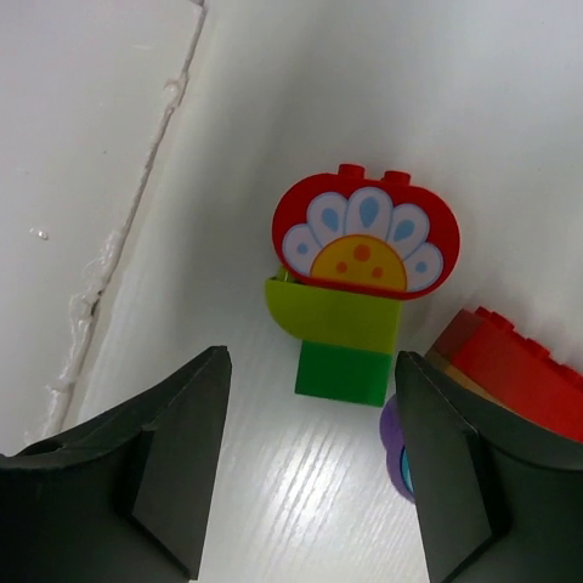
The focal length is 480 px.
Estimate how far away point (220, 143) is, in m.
0.187
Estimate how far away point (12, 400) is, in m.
0.197
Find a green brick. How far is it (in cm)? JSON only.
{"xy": [339, 373], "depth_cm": 16.5}
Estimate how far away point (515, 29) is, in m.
0.179
